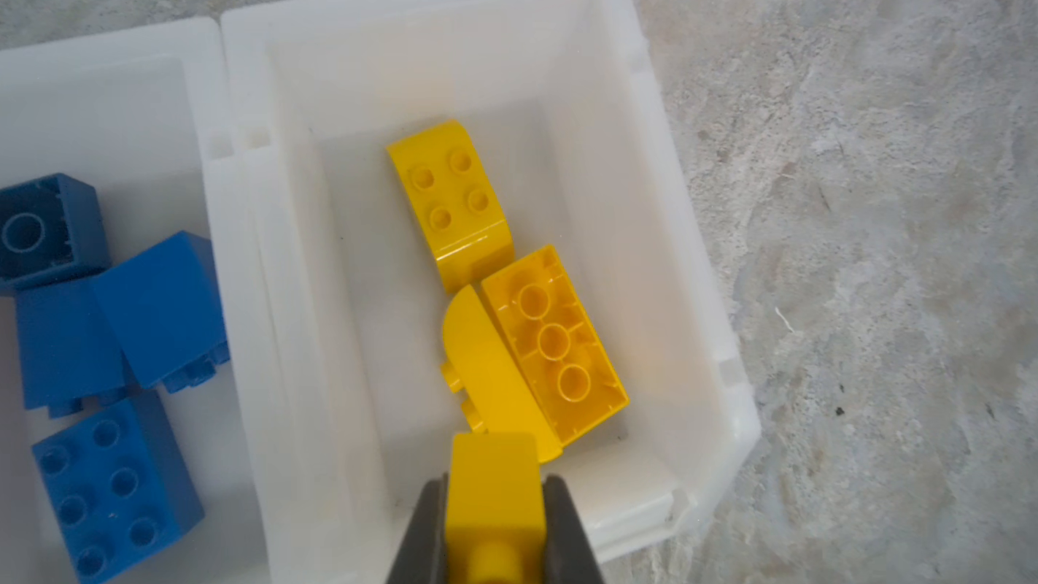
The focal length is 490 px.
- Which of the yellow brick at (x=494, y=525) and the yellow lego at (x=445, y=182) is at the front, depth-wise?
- The yellow brick.
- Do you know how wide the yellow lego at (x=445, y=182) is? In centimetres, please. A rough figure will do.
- 3 centimetres.
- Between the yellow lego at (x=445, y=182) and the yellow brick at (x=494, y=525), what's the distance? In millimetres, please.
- 134 millimetres.
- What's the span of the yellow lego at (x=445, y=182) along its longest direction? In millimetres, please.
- 59 millimetres.
